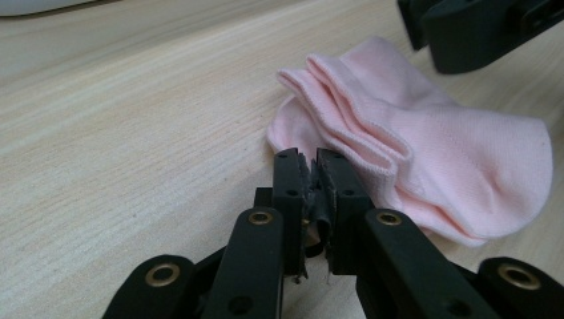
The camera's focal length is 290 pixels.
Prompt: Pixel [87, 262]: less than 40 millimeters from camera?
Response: nope

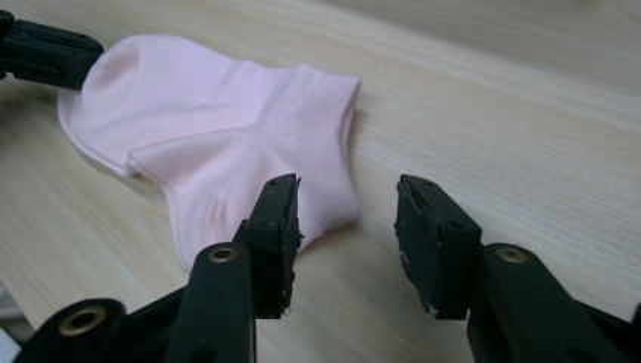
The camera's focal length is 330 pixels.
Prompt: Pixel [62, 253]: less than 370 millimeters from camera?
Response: yep

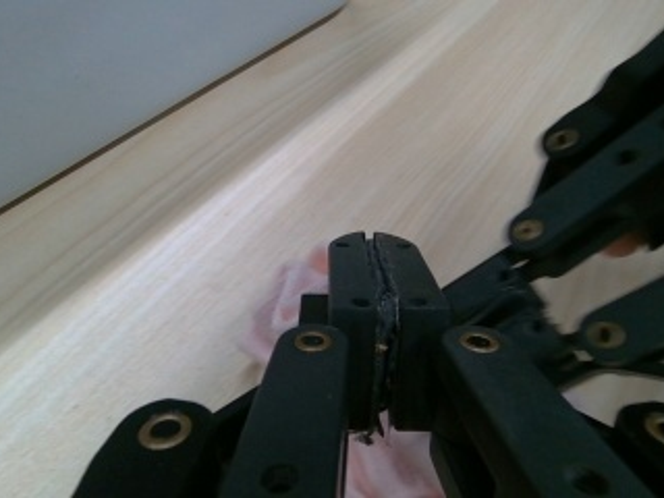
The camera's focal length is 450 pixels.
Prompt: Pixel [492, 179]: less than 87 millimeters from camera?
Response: nope

